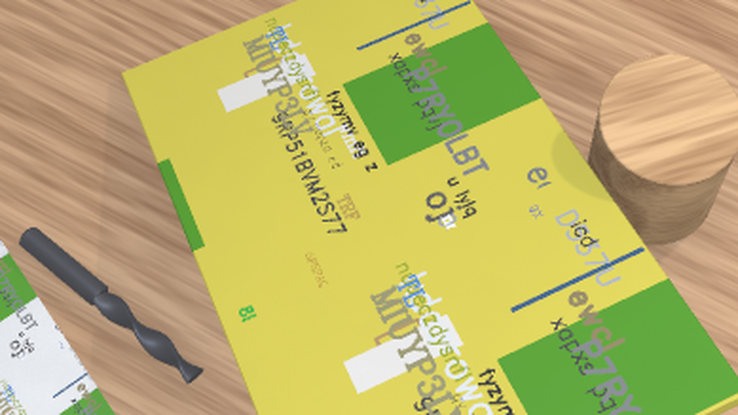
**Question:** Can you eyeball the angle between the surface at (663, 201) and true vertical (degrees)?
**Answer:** 0

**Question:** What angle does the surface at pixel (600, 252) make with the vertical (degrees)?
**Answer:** 72

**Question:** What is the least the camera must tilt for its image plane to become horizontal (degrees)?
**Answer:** 21

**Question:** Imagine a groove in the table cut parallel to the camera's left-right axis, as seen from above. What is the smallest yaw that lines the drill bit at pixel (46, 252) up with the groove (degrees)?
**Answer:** 40

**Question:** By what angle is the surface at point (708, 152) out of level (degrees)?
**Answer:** 0

